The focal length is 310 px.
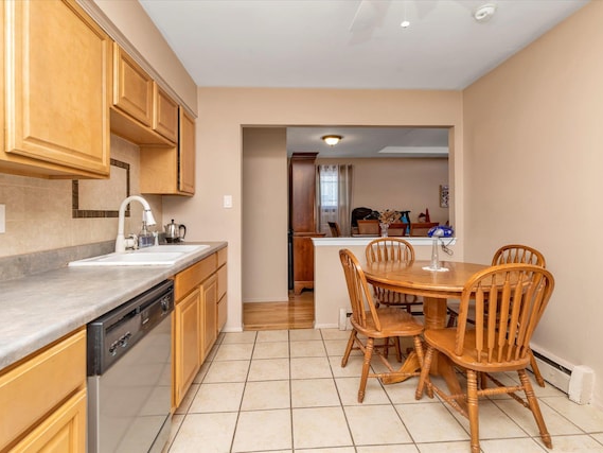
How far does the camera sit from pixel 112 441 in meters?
1.02

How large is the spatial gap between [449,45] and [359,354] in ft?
8.23

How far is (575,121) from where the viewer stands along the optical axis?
197 centimetres

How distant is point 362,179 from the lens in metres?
7.02

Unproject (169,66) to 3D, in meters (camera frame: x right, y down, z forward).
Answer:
(-0.98, -1.19, 2.32)

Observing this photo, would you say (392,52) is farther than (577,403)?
Yes

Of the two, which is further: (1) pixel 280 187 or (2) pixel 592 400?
(1) pixel 280 187

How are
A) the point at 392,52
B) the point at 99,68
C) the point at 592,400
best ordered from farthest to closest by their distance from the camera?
1. the point at 392,52
2. the point at 592,400
3. the point at 99,68

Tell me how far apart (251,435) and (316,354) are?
1.01m

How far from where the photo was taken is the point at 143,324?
4.01ft

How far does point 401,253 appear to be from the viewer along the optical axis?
3028 mm

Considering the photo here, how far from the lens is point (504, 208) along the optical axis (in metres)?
2.61

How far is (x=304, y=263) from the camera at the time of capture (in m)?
4.70

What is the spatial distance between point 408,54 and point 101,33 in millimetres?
2108

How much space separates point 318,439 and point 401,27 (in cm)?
253

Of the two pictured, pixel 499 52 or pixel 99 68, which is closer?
pixel 99 68

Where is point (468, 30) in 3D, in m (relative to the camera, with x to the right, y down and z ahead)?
(1.16, -1.36, 2.17)

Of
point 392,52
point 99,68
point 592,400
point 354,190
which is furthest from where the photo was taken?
point 354,190

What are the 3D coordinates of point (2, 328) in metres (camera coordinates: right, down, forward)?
(-0.71, 0.24, 0.75)

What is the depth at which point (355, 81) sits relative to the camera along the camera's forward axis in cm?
293

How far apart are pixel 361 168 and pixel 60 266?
621 cm

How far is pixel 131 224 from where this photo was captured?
2.42m

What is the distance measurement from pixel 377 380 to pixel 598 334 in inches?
52.3
